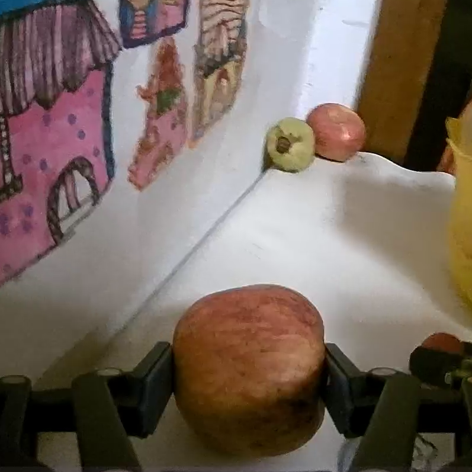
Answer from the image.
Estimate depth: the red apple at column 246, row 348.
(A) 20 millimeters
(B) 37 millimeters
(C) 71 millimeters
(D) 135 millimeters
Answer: D
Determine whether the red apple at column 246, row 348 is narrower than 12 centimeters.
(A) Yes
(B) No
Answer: A
